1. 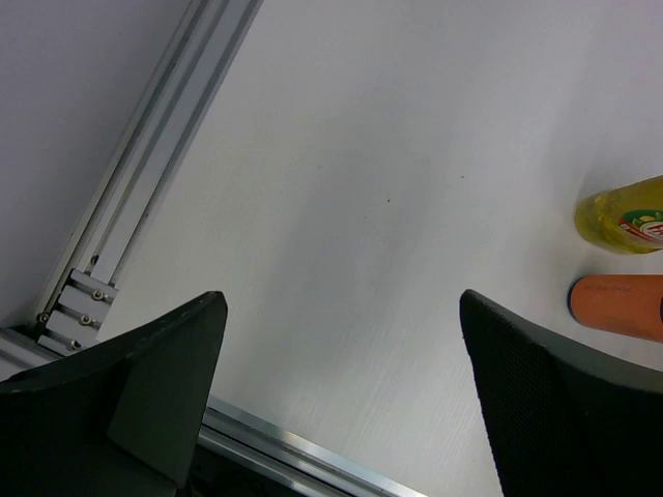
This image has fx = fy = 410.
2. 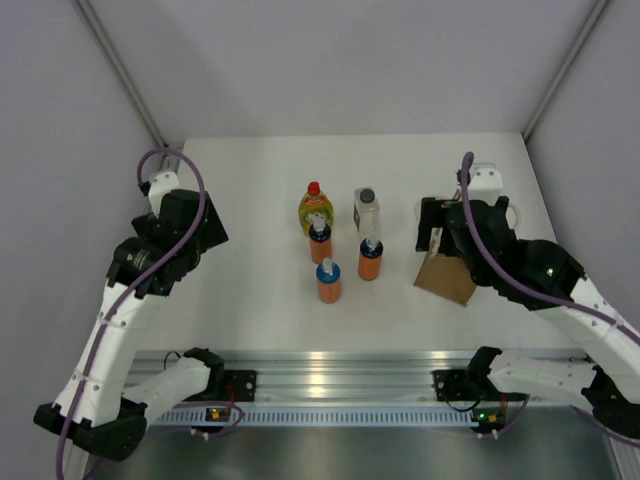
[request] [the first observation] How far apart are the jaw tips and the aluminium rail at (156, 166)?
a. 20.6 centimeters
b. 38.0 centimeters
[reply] b
